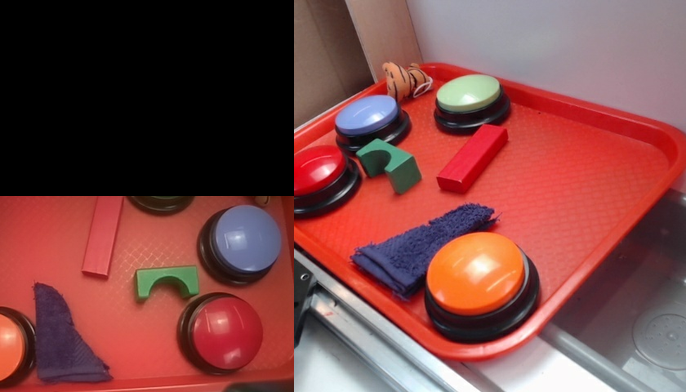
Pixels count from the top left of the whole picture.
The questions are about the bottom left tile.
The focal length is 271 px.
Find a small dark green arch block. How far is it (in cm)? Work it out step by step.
Location: (169, 279)
Edge pixels: (136, 285), (198, 281)
Apparent span = sqrt((198 - 136)^2 + (285 - 281)^2) = 62 px
Physical span: about 6.3 cm
Depth = focal length * physical span / apparent span = 271 * 6.3 / 62 = 27.5 cm
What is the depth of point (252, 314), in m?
0.27
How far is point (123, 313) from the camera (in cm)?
29.4
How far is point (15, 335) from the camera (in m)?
0.26
